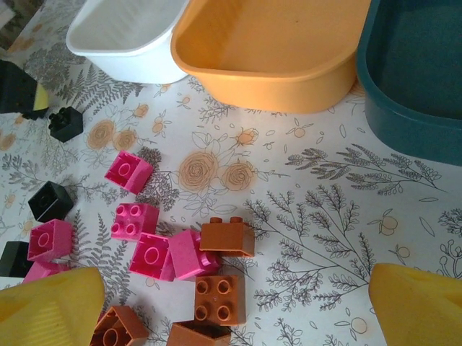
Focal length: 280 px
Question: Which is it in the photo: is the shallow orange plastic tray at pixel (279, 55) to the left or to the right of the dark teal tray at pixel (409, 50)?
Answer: left

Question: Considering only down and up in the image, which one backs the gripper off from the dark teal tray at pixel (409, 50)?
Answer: down

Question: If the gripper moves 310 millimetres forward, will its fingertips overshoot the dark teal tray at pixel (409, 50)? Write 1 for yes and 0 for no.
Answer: 1

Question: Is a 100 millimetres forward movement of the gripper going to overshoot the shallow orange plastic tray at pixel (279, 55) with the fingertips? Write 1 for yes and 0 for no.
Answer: 0

